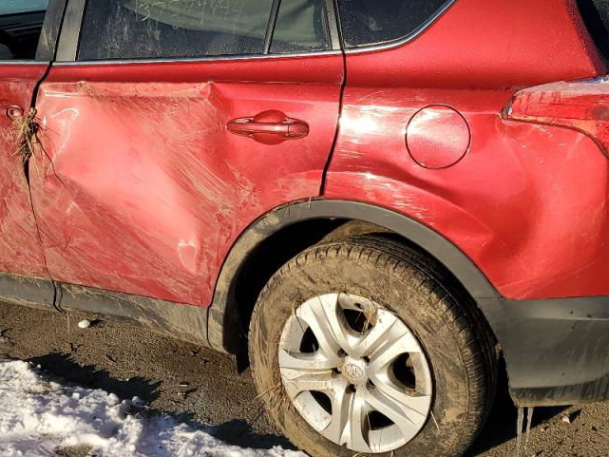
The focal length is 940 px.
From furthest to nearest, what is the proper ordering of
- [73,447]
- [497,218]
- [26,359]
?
[26,359]
[73,447]
[497,218]

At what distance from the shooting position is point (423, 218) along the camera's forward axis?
109 inches

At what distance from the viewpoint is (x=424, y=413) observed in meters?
2.93

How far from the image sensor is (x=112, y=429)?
3337mm

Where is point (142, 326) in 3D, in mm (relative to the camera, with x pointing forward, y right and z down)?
(3421, -591, 356)

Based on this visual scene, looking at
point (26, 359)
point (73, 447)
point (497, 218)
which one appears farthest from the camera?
point (26, 359)

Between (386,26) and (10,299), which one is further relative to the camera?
(10,299)

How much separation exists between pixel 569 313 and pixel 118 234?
155 centimetres

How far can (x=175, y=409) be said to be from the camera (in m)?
3.53

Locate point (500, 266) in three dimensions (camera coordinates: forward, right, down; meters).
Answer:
(2.72, 0.56, 0.11)

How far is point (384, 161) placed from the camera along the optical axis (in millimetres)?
2783

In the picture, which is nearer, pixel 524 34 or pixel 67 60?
pixel 524 34

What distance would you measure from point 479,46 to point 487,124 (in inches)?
10.7

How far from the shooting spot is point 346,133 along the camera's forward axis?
2.83 metres

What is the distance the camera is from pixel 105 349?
4037mm

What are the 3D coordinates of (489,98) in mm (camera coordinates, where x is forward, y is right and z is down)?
(2669, 524, -370)

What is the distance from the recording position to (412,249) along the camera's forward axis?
9.55 feet

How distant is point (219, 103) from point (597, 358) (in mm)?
1379

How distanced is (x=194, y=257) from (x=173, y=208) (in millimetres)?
181

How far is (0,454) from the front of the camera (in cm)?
317

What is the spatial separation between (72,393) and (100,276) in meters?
0.50

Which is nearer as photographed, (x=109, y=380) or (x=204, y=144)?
(x=204, y=144)

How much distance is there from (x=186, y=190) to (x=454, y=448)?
119 centimetres
